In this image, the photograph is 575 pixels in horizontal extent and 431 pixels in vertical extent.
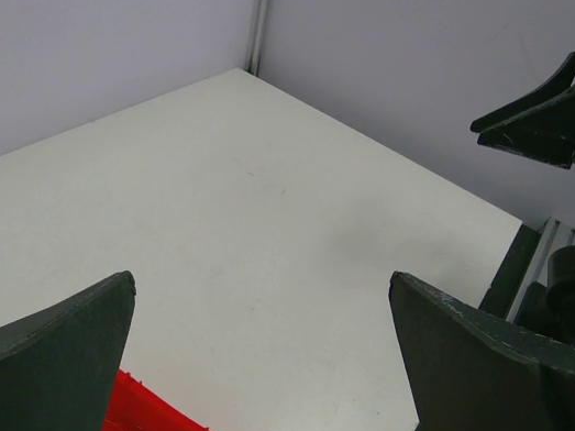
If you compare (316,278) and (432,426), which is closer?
(432,426)

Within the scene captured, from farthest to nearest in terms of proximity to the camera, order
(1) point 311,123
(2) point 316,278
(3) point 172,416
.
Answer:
1. (1) point 311,123
2. (2) point 316,278
3. (3) point 172,416

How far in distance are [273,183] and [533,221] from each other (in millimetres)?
520

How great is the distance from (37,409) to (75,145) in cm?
71.3

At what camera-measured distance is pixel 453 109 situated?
2.791 ft

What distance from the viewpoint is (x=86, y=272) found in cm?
53.2

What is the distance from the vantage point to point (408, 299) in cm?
13.3

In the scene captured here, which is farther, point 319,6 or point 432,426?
point 319,6

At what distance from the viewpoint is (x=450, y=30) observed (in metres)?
0.79

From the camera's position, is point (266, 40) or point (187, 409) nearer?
point (187, 409)

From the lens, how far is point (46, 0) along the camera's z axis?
0.60 metres

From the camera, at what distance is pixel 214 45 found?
0.94 metres

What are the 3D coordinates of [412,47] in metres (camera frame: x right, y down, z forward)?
(0.238, -0.319, 0.844)

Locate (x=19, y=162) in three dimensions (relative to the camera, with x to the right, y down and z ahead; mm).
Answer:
(-419, -83, 652)

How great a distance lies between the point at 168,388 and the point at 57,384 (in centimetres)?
39.5

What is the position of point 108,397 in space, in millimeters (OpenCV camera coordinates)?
(-53, 54, 122)

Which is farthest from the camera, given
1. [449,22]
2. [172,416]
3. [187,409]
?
[449,22]

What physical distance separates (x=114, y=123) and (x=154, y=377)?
1.639ft

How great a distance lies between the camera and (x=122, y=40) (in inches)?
29.07

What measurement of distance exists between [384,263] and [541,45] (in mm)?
445

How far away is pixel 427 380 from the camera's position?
11.7 cm

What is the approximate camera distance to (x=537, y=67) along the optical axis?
74.3 cm

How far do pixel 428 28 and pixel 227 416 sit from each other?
0.74 meters
